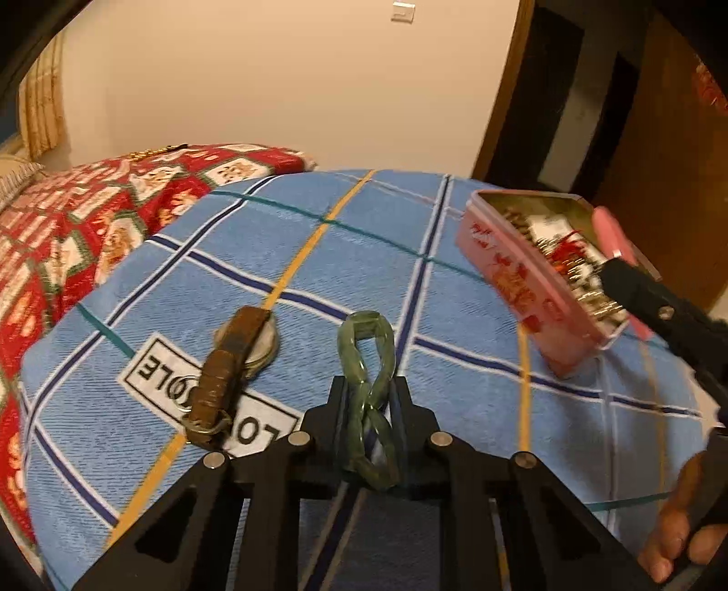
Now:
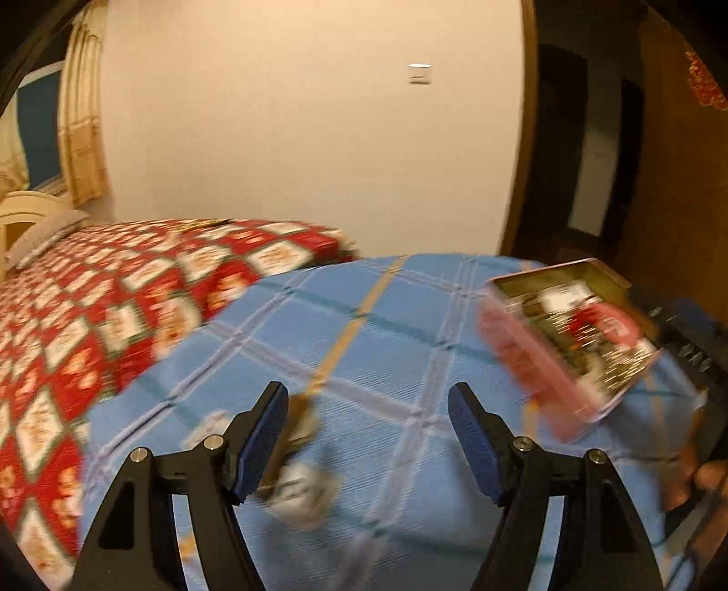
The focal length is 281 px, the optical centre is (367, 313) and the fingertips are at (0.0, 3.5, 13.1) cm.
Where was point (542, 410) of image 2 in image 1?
[535, 338]
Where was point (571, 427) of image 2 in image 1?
[573, 355]
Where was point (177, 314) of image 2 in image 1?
[122, 236]
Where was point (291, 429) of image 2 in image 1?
[244, 349]
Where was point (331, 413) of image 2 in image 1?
[292, 329]
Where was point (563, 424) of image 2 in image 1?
[562, 353]
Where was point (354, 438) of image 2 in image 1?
[321, 360]
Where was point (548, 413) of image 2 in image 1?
[541, 341]
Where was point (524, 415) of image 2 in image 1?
[518, 341]
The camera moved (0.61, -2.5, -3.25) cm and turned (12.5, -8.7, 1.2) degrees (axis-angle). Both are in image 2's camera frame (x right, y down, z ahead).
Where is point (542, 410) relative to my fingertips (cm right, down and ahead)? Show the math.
Same point in image 1: (535, 338)
Lens distortion: too large to triangulate
Estimated depth ~ 16.4 cm
Right of the camera ~ 12.6 cm
Down from the camera ~ 7.0 cm
Offset = (right, down, depth) - fingertips = (12.6, 7.0, 16.4) - (0.0, 3.5, 13.1) = (12.6, 3.5, 3.3) cm
Would closing now pinch that exact spot? no
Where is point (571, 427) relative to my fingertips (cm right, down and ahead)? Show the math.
Same point in image 1: (573, 355)
Lens distortion: too large to triangulate
Estimated depth ~ 13.6 cm
Right of the camera ~ 13.4 cm
Down from the camera ~ 7.4 cm
Offset = (right, down, depth) - fingertips = (13.4, 7.4, 13.6) - (0.0, 3.5, 13.1) = (13.4, 3.9, 0.5) cm
Would closing now pinch that exact spot? no
